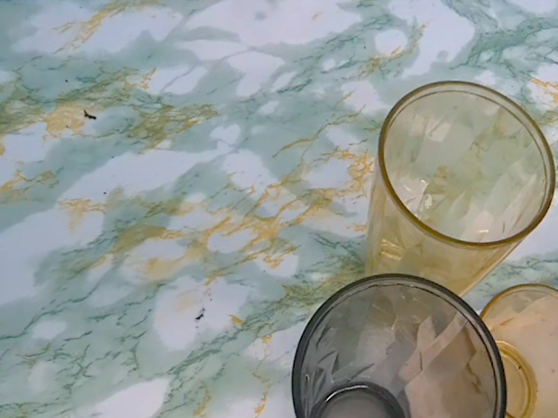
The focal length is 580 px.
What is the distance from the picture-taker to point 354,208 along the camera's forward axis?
406 millimetres

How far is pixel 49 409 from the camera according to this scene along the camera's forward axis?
1.132 ft

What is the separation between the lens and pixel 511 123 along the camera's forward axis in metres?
0.272

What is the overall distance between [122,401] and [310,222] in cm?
15.6

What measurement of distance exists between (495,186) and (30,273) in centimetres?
27.9

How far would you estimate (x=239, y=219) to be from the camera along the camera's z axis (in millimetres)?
401

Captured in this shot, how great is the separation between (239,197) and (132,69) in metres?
0.124

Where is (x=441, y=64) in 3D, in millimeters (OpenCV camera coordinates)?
(133, -107, 465)

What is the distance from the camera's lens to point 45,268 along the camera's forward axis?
385mm

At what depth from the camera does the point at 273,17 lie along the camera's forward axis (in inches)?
18.92

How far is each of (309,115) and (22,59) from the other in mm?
201

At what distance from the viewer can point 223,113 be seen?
43.9 centimetres

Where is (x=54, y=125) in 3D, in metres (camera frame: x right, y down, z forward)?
(-0.145, -0.050, 0.432)

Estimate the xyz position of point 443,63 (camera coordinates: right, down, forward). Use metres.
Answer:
(0.134, -0.108, 0.465)

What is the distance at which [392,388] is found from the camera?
1.057 ft

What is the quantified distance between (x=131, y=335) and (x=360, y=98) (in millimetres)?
227

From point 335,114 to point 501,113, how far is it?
180 mm

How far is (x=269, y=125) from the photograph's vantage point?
0.435 m
